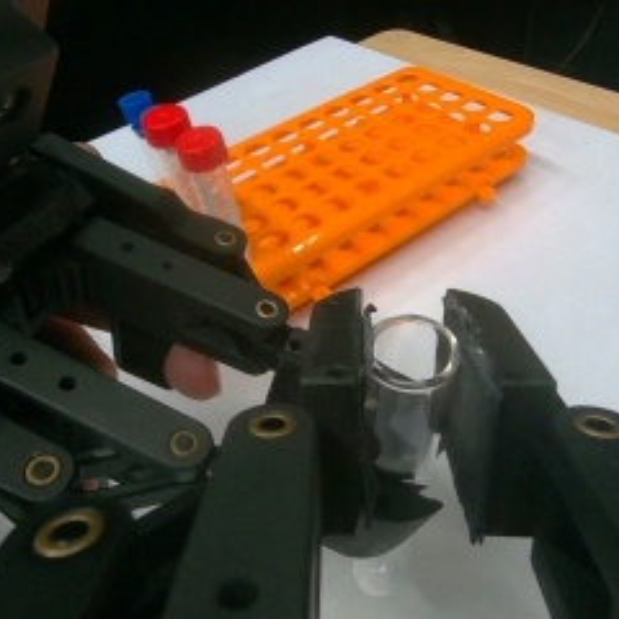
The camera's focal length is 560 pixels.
Q1. i need the depth for the red cap at (202, 148)
A) 4.7 inches
B) 9.1 inches
C) 2.5 inches
D) 17.5 inches
A1. B

Q2. Grasp planning: width of the red cap at (202, 148)? Use inches.
A2. 0.8 inches

Q3. Distance of the orange rack at (362, 171) from the lens?
A) 6.0 inches
B) 13.2 inches
A3. B

